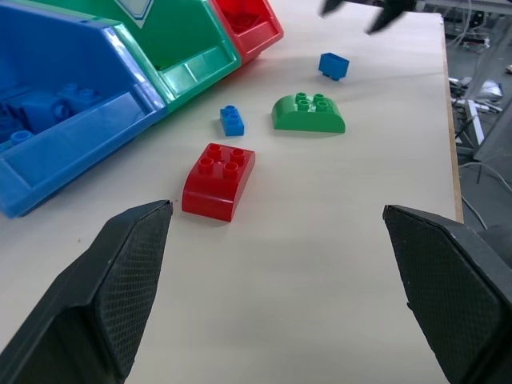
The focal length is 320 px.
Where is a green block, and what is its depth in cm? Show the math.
Location: (296, 112)
Opposite edges: (273, 110), (339, 114)
Span in pixels = √((339 − 273)² + (114 − 110)²) = 66 px
Physical span ≈ 5.7 cm
Depth = focal length × physical span / span in pixels = 320 × 5.7 / 66 = 27.6 cm
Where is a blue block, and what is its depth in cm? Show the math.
Location: (333, 67)
Opposite edges: (328, 76), (337, 56)
Span in pixels = √((337 − 328)² + (76 − 56)²) = 22 px
Physical span ≈ 2.4 cm
Depth = focal length × physical span / span in pixels = 320 × 2.4 / 22 = 34.9 cm
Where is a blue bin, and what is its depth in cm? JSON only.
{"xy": [75, 90], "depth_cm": 23.1}
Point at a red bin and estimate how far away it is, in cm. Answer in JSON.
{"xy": [250, 20], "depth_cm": 37.8}
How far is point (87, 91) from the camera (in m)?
0.228
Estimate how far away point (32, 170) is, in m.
0.160
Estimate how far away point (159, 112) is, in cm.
22.5
